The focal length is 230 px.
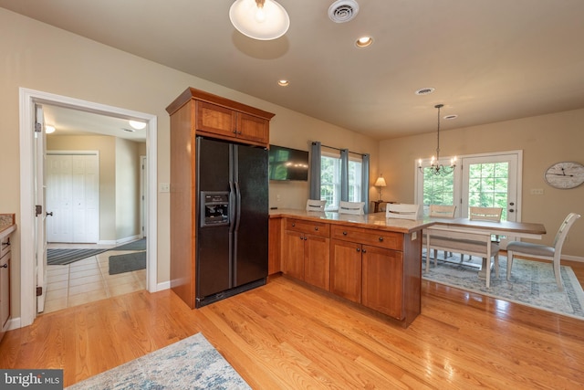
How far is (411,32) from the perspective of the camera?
86.4 inches

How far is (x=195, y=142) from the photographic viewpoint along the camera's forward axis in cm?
241

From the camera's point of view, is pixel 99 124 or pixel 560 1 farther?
pixel 99 124

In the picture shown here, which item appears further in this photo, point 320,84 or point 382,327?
point 320,84

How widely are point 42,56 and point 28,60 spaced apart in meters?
0.11

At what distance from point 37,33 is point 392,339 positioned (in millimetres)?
4207

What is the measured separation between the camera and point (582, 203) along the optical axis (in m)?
4.20

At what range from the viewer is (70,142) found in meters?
5.31

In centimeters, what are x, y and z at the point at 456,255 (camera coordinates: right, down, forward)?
(327, 120, 461)

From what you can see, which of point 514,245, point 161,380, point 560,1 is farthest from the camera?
point 514,245

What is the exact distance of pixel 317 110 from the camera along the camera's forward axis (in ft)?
14.4

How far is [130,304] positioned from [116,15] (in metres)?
2.82

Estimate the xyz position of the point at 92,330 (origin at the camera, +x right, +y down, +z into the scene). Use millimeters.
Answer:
(-1768, 1198, 2055)

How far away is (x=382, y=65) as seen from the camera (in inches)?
110

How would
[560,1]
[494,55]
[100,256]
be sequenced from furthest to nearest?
1. [100,256]
2. [494,55]
3. [560,1]

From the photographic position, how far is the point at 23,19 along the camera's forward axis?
6.82 feet

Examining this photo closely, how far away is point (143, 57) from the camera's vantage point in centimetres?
269

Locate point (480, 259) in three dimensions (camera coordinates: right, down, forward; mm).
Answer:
(3488, 1199, 4289)

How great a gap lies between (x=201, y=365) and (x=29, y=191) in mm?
2199

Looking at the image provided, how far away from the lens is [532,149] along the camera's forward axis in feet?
15.2

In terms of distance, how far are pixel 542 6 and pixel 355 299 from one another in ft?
9.79

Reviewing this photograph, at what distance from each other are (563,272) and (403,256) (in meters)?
3.69

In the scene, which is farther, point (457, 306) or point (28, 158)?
point (457, 306)
